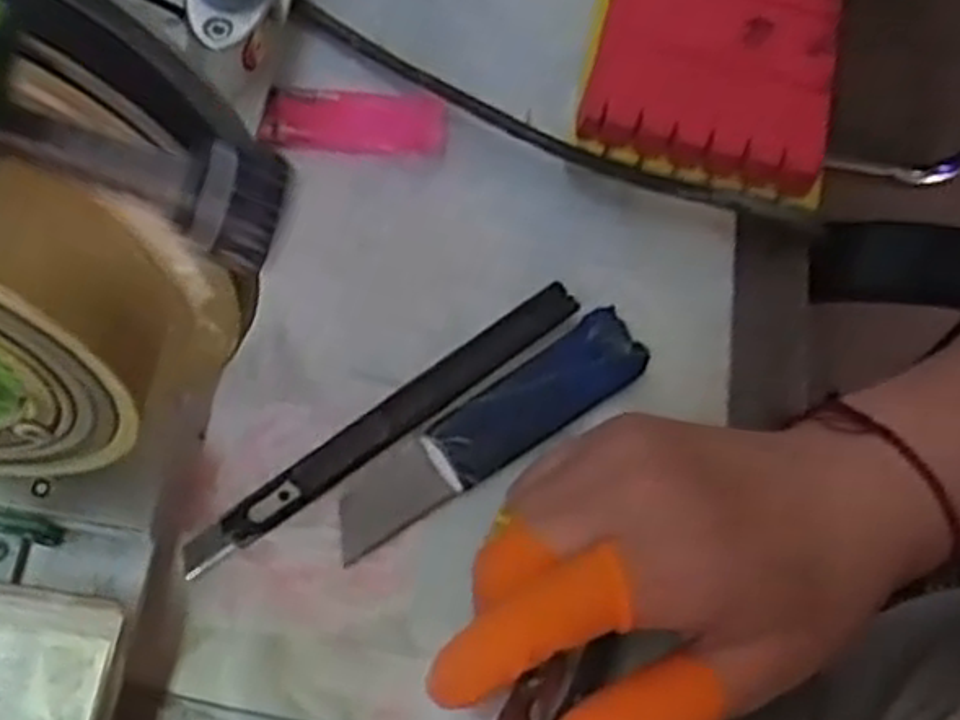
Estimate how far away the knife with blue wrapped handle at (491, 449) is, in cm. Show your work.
Edges: (340, 540), (631, 333)
Real size across the view ~ 10.4 cm
Apparent size = sqrt((631 - 340)**2 + (540 - 333)**2) = 357 px
Focal length ~ 1130 px
Depth = focal length * real size / apparent size = 1130 * 10.4 / 357 = 32.9 cm
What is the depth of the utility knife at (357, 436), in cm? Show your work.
Edges: (182, 569), (571, 294)
Real size across the view ~ 13.8 cm
Apparent size = sqrt((571 - 182)**2 + (569 - 294)**2) = 476 px
Depth = focal length * real size / apparent size = 1130 * 13.8 / 476 = 32.8 cm
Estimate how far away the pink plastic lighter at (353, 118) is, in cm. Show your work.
Edges: (261, 120), (447, 126)
Real size across the view ~ 6.1 cm
Apparent size = sqrt((447 - 261)**2 + (126 - 120)**2) = 186 px
Depth = focal length * real size / apparent size = 1130 * 6.1 / 186 = 37.1 cm
